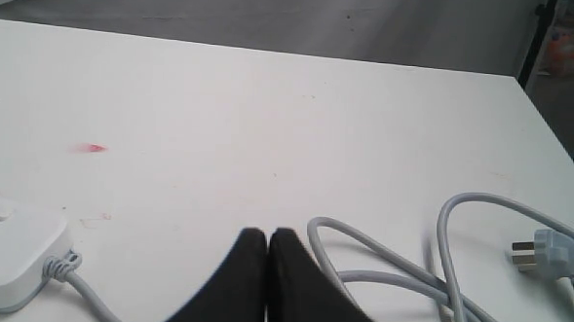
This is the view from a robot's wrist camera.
The TCP must translate sideways to align with the plug at (x=544, y=255), by 0.205 m right.
To be level with the plug at (x=544, y=255), the gripper must still advance 0.199 m.
